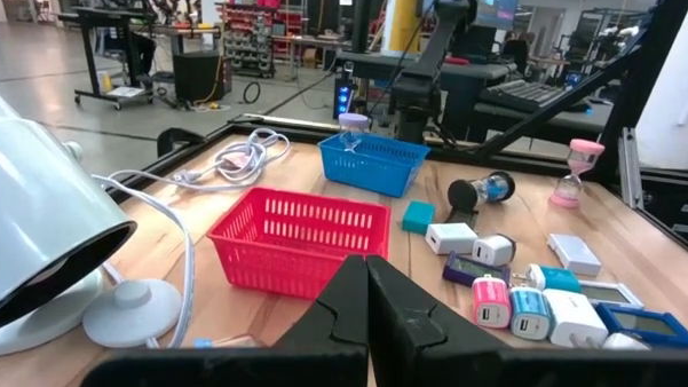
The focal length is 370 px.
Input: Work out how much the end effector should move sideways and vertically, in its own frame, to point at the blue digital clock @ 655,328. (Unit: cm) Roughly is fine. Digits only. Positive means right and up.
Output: 27, -15
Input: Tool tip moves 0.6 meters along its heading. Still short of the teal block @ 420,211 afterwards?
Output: No.
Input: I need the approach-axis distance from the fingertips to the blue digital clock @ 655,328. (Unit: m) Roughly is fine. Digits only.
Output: 0.17
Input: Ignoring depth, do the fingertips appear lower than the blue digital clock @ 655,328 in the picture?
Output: No.
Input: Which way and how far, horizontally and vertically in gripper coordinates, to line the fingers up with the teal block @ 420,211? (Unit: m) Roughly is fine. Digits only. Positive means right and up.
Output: 0.10, -0.12
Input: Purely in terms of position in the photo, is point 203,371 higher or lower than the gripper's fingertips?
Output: Lower.
